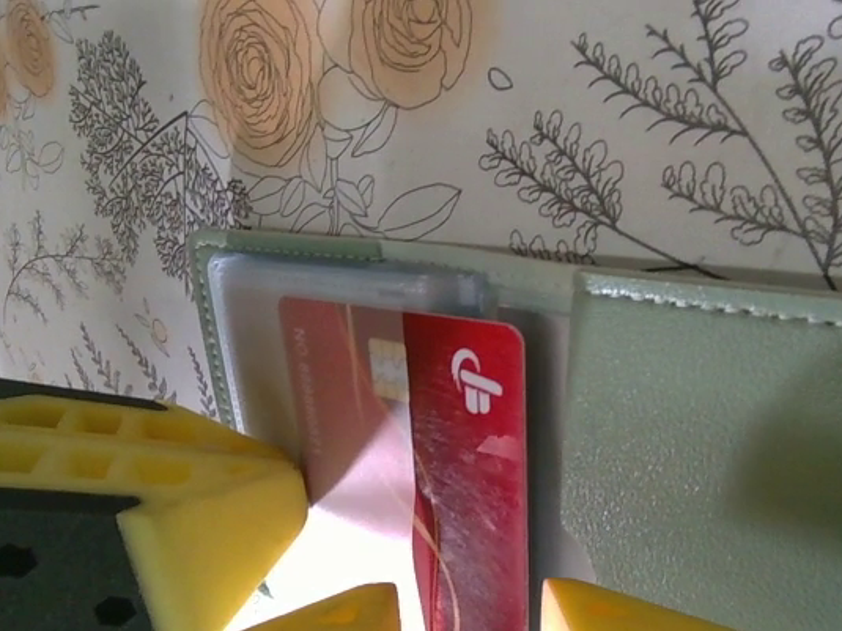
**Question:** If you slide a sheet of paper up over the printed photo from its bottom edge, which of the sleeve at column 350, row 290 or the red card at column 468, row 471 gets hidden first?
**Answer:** The red card

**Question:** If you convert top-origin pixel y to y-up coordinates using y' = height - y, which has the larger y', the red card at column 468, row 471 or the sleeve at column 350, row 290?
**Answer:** The sleeve

